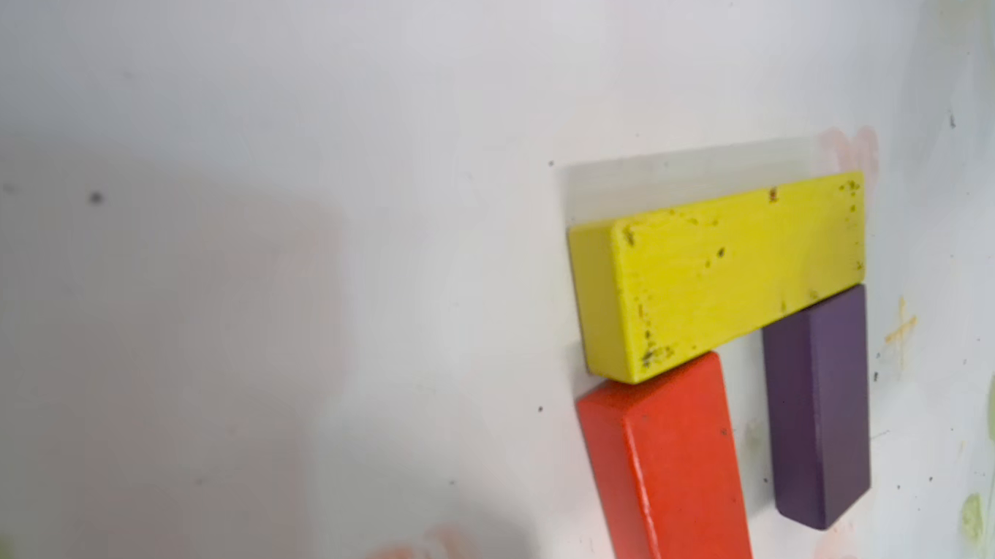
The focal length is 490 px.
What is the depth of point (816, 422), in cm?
13.1
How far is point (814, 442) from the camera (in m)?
0.132
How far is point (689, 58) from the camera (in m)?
0.112
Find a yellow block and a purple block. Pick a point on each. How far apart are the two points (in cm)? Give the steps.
Yellow block: pixel (690, 275), depth ~ 9.6 cm
Purple block: pixel (817, 341), depth ~ 12.6 cm
Offset across the image ~ 4.2 cm
Depth offset = 12.6 - 9.6 = 3.0 cm
Distance = sqrt(offset across the image**2 + depth offset**2) = sqrt(4.2**2 + 3.0**2) = 5.2 cm
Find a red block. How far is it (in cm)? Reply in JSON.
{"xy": [661, 448], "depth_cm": 9.6}
